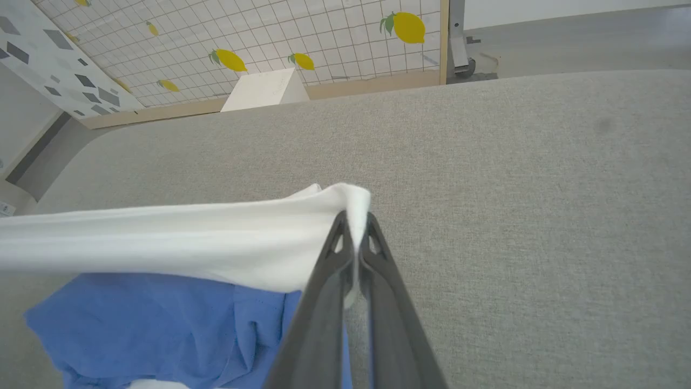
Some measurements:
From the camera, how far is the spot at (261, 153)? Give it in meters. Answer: 0.341m
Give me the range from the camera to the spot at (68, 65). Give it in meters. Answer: 1.033m
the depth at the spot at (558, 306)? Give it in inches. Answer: 7.0in
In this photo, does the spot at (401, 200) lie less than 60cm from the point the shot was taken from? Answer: yep
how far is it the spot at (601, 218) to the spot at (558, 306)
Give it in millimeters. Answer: 81mm
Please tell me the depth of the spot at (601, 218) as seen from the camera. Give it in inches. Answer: 7.9in
